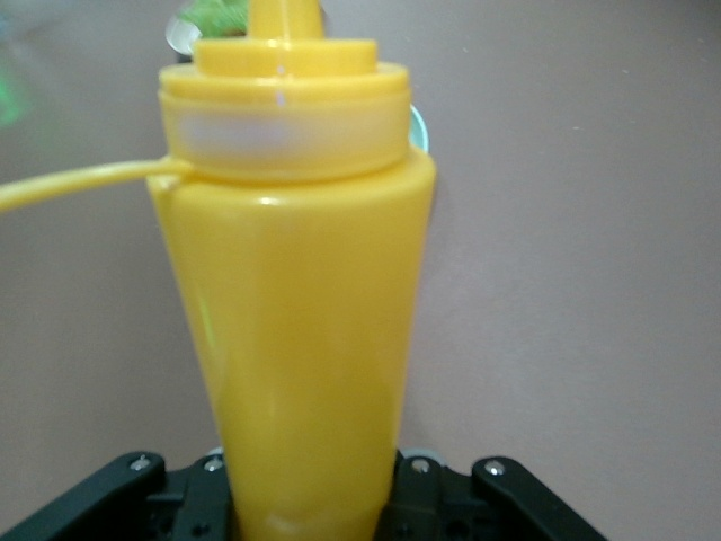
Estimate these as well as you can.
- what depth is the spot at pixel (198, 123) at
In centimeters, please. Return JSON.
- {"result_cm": 6.8}
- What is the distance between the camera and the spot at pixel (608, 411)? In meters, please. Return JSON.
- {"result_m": 0.218}
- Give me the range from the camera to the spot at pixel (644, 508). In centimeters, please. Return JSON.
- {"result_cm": 19.3}
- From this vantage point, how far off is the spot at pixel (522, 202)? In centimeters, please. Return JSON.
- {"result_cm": 30.2}
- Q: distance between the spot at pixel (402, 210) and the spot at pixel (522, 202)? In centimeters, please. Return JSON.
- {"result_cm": 21.2}
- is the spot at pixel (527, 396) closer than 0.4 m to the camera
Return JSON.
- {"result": true}
